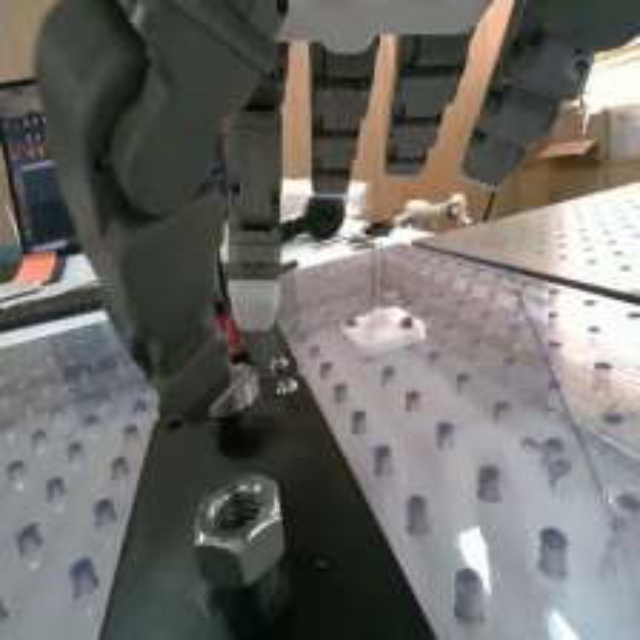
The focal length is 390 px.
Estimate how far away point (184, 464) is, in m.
0.140
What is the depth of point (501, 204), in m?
3.032
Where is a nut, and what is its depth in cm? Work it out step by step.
Location: (232, 550)
Opposite edges: (194, 537), (282, 526)
Apparent size = sqrt((282 - 194)^2 + (537 - 526)^2) = 89 px
Actual size ≈ 1.9 cm
Distance from the camera = focal length * actual size / apparent size = 390 * 1.9 / 89 = 8.3 cm
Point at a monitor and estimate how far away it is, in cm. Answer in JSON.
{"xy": [44, 221], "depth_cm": 93.7}
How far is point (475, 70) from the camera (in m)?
2.784
